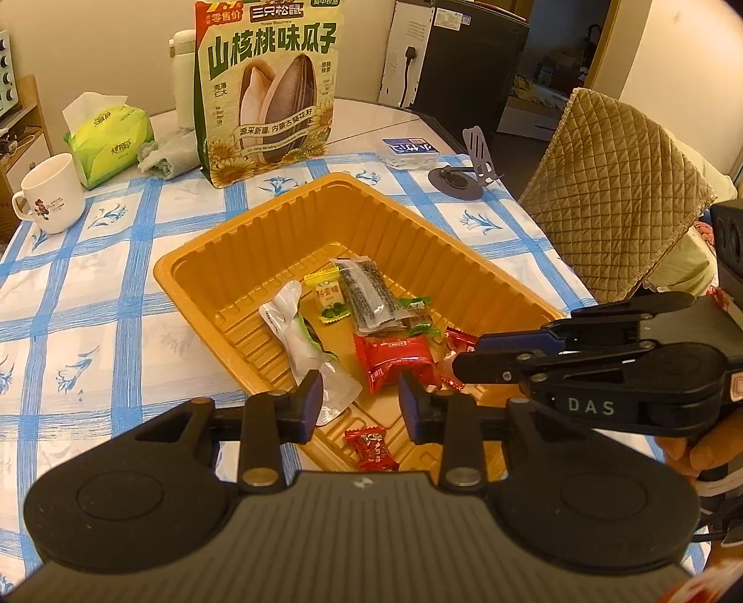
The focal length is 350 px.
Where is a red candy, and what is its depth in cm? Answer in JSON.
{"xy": [383, 359], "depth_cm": 25.0}
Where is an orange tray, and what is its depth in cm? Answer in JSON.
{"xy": [218, 279], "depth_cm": 27.4}
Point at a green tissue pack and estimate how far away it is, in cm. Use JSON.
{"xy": [104, 141], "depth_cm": 36.9}
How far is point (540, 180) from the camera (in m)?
0.797
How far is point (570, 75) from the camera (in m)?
3.125
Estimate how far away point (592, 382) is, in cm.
11.0
